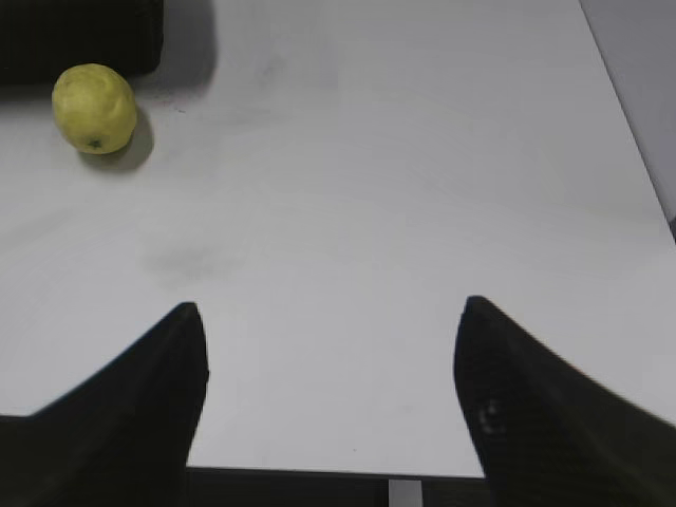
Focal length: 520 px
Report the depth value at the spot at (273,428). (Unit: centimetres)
33.5 centimetres
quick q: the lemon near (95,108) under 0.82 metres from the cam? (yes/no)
yes
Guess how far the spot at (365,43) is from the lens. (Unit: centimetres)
58.4 centimetres
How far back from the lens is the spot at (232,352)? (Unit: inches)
14.7 inches
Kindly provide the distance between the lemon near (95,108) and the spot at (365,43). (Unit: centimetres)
30.5 centimetres
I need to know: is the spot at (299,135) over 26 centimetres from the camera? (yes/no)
yes
